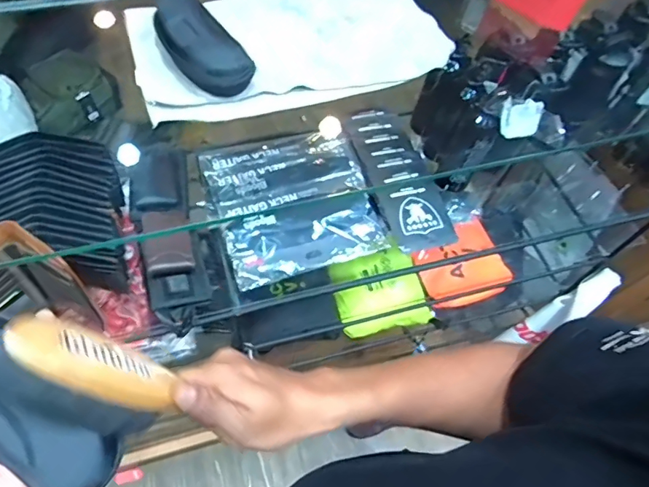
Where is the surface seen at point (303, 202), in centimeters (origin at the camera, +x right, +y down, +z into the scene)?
(-3.6, -6.8, 79.4)

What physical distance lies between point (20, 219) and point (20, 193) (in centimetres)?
4.8

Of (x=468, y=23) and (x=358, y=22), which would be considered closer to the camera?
(x=358, y=22)

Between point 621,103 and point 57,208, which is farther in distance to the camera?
point 621,103

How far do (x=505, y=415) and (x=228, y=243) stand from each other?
1.527 ft

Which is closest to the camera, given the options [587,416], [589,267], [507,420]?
[587,416]

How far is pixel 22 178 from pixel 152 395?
0.531 meters

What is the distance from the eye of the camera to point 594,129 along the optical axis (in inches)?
38.41

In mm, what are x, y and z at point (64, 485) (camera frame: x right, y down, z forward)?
(-169, 158, 298)

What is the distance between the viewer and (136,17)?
1.836ft

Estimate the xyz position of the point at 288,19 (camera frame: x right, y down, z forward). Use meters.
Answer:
(-0.049, -0.294, 0.628)

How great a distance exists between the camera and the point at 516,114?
0.761 m

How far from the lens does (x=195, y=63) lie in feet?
1.632

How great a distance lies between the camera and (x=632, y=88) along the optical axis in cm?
87.4

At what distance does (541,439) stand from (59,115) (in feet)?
6.366

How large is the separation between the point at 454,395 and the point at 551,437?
0.432 feet

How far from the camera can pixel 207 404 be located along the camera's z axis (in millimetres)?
340

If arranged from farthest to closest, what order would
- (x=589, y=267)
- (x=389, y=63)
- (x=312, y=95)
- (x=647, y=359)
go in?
1. (x=589, y=267)
2. (x=389, y=63)
3. (x=312, y=95)
4. (x=647, y=359)

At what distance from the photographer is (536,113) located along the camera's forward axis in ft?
2.513

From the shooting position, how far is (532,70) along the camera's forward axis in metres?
0.728

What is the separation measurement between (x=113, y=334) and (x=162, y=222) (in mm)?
200

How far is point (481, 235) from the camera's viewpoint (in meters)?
1.182

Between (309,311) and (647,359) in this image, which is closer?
(647,359)
